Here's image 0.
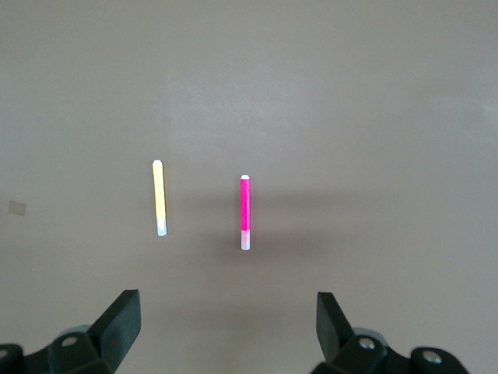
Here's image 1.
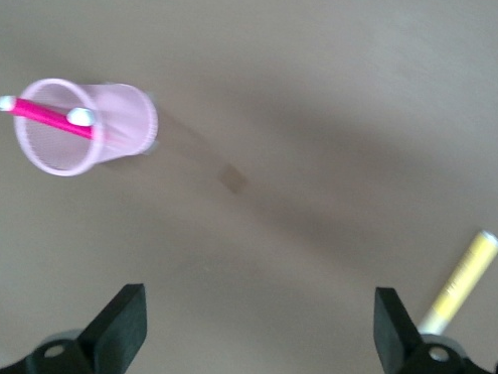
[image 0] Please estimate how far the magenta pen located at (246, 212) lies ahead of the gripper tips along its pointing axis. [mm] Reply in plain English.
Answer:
About 364 mm along the axis.
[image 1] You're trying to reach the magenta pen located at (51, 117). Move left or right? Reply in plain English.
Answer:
Going by the photo, left.
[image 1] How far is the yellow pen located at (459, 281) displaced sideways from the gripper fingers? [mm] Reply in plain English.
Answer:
184 mm to the right or so.
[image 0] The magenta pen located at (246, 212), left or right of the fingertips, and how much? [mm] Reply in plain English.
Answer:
6 mm to the right, approximately.
